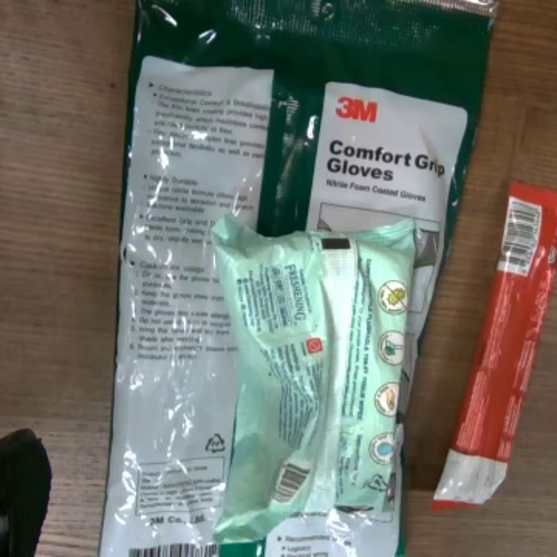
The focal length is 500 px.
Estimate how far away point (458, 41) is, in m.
0.21
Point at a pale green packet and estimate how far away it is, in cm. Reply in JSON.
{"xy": [313, 283], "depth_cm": 18.0}
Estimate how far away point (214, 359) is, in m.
0.20
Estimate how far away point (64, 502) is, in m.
0.09
